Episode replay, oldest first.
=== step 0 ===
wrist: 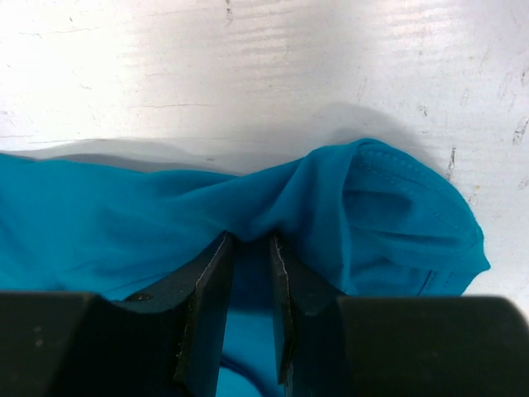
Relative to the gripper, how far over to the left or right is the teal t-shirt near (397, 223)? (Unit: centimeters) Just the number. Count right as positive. 5.9
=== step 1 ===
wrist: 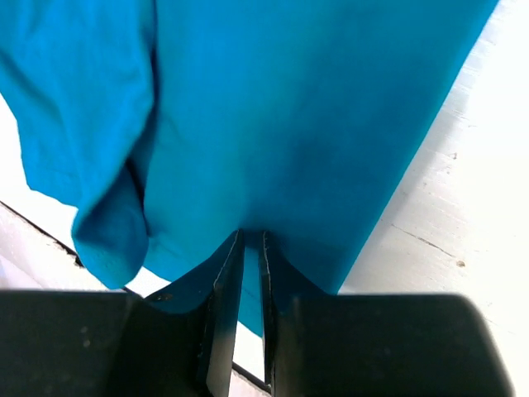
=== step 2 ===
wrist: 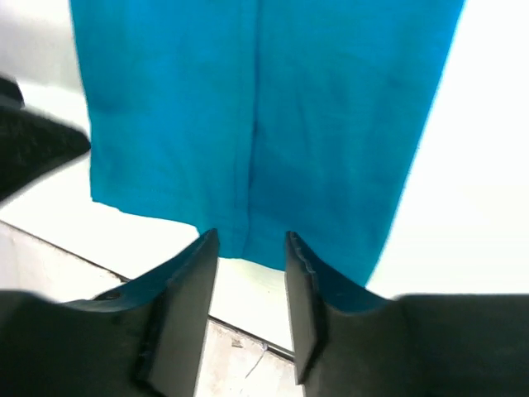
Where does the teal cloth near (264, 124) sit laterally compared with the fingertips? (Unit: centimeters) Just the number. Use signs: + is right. 0.6
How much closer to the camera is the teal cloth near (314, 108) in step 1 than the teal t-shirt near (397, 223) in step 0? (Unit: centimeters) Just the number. 2.2
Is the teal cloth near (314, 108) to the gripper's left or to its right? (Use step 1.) right
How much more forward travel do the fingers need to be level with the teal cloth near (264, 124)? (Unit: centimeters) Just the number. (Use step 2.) 6.5
